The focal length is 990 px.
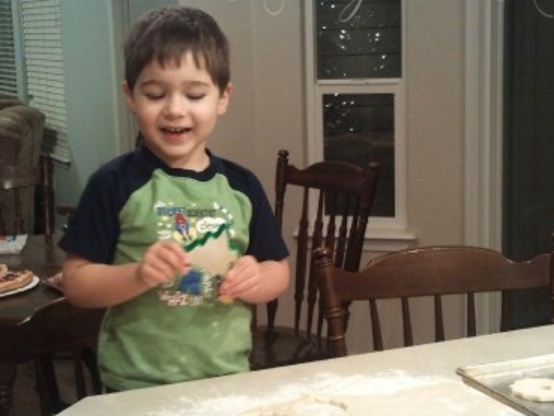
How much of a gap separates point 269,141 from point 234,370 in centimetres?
226

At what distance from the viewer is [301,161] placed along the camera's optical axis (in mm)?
3649

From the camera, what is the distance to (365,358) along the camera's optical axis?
4.69ft

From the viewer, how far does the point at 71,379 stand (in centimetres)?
389

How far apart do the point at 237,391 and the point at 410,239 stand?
230 cm

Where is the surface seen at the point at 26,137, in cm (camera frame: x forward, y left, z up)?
(578, 147, 41)

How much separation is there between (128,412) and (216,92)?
0.45m

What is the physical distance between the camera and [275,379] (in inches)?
53.0

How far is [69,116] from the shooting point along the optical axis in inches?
245

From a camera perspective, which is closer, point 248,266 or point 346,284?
point 248,266

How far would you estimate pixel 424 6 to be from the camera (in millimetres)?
3381

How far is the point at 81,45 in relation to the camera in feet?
19.3

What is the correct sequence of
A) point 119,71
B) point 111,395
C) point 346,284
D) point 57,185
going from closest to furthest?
point 111,395 → point 346,284 → point 119,71 → point 57,185

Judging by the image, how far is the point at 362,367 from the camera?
139 centimetres

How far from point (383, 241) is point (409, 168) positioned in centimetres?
28

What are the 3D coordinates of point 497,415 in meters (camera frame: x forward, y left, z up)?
(1.19, -0.26, -0.25)

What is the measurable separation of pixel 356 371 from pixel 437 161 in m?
2.16

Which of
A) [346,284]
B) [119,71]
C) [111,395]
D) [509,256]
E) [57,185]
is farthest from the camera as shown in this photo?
[57,185]

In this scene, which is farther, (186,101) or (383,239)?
(383,239)

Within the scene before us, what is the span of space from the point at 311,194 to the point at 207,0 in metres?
0.80

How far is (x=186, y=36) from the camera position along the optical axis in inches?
52.5

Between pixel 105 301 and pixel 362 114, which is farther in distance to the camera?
pixel 362 114

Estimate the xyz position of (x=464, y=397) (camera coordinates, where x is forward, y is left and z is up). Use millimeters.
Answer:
(1257, -237, -239)
